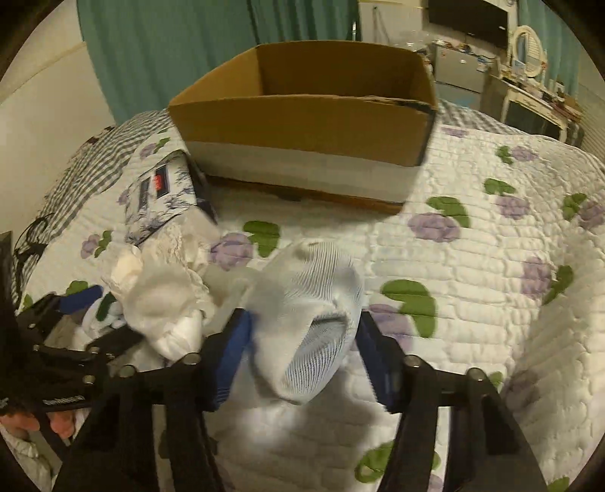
Q1. How much distance separates the camera from the open cardboard box seen at <310, 114>? I need it in metres.
A1. Looks like 0.128 m.

Q2. As seen in the photo, which lies farther from the camera: the quilt seen at <473, 265> or the white ribbed sock seen at <310, 314>?
A2. The quilt, it's more distant.

Q3. Work out how far the quilt seen at <473, 265> is from the tissue pack seen at <166, 193>. I need it in metres.
A3. Close to 0.258 m.

Q4. From the camera, how far is the tissue pack seen at <166, 193>? I need it in metres.
A4. The tissue pack seen at <166, 193> sits about 0.168 m away.

Q5. the depth at the spot at <352, 403>? I need it in metres.
A5. Looks like 0.111 m.

Q6. Is the spot at <241, 136> located more distant from the camera compared to the spot at <245, 104>? Return a boolean.
A6. true

Q7. How far is the spot at <194, 98> from where the picture was taken? I need it in metres.
A7. It's roughly 0.173 m from the lens.

Q8. Find the distance between the spot at <202, 137> and the camera. I need it in metres.
A8. Approximately 0.170 m.

